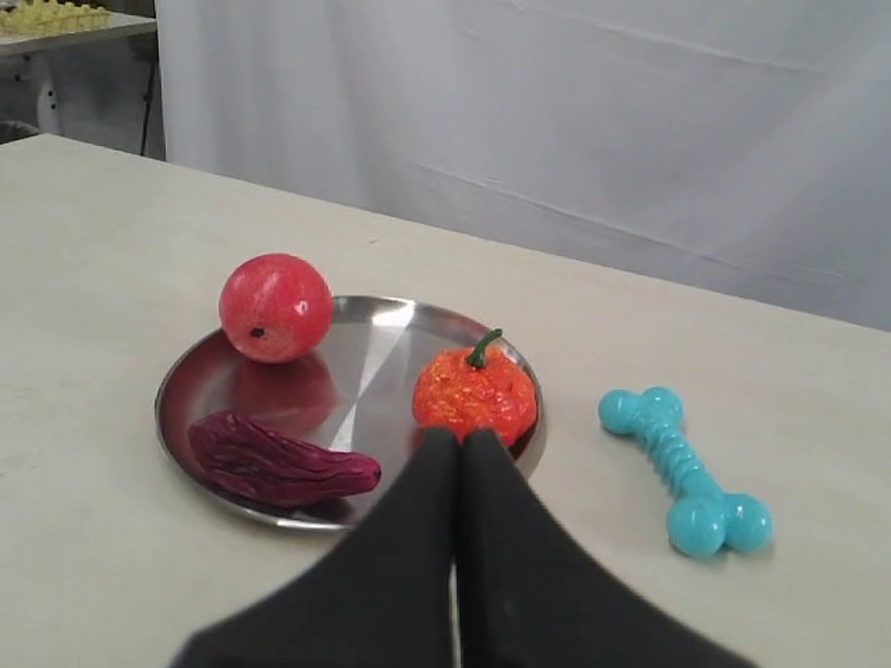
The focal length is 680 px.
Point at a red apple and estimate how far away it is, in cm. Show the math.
Location: (276, 306)
Edges: (219, 308), (333, 308)
Span in the image = 333 − 219 = 114 px
Physical span ≈ 8.1 cm
Distance = focal length × physical span ÷ span in the image = 680 × 8.1 ÷ 114 = 48.3 cm
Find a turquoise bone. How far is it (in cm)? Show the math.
Location: (684, 469)
Edges: (612, 391), (740, 552)
Span in the image = √((740 − 612)² + (552 − 391)²) = 206 px
Physical span ≈ 12.8 cm
Distance = focal length × physical span ÷ span in the image = 680 × 12.8 ÷ 206 = 42.3 cm
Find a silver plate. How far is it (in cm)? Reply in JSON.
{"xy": [366, 369], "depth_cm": 52.4}
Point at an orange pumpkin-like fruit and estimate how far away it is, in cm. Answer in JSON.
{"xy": [475, 393], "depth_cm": 43.0}
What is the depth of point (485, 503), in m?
0.09
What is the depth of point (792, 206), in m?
1.00
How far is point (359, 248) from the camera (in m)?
0.73
